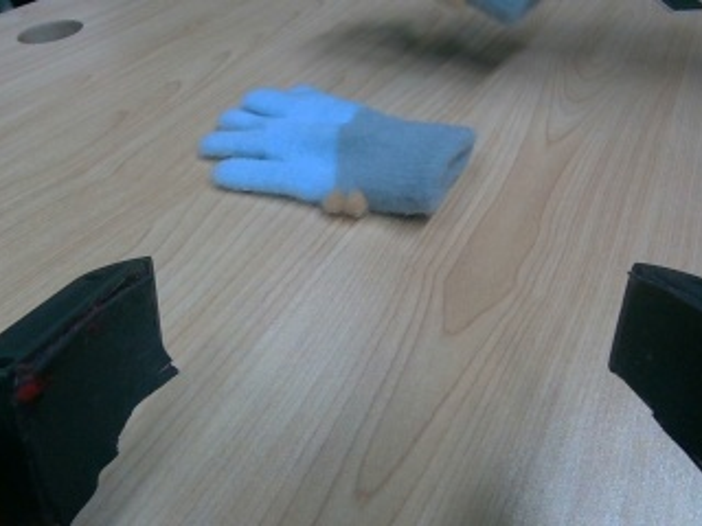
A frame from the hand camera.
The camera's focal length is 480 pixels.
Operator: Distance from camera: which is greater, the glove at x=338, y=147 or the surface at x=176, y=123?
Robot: surface at x=176, y=123
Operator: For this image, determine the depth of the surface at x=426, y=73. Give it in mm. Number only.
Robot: 292
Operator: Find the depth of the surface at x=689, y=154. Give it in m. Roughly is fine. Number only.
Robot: 0.22
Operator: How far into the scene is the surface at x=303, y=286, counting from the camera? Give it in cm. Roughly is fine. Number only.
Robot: 17
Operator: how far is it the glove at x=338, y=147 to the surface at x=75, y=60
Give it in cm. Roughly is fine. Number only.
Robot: 24
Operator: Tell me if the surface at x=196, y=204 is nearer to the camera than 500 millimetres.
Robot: yep
